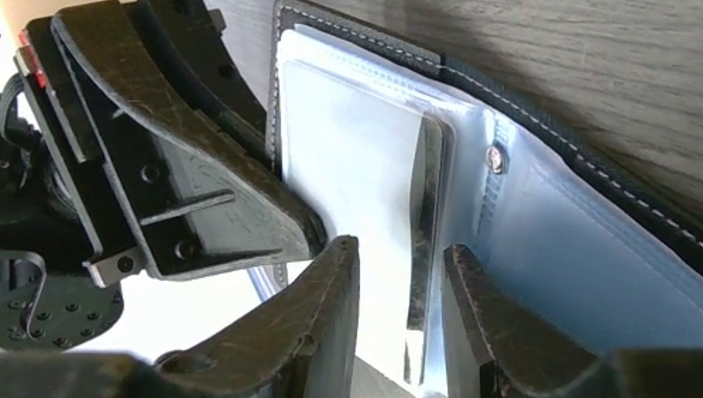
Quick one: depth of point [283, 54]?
16.6cm
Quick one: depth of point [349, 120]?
15.6cm
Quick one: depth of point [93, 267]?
22.3cm
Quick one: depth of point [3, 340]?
32.5cm
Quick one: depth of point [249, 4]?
37.9cm
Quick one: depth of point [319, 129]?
16.6cm
